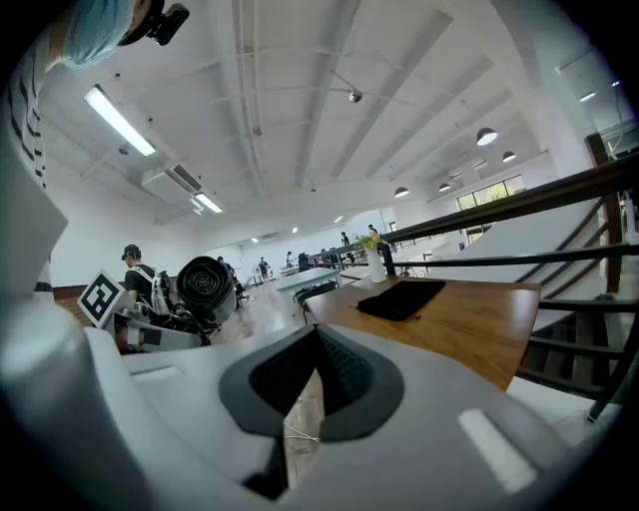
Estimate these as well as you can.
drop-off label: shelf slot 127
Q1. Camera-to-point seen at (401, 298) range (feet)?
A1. 2.1 ft

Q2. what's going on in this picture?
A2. it's a wide-angle view past a gripper's jaws into a big white room with a wooden table, a dark railing and several people in the background.

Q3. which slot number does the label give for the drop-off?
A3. shelf slot 127

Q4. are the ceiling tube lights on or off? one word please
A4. on

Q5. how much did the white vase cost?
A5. i can't tell its price from a photo.

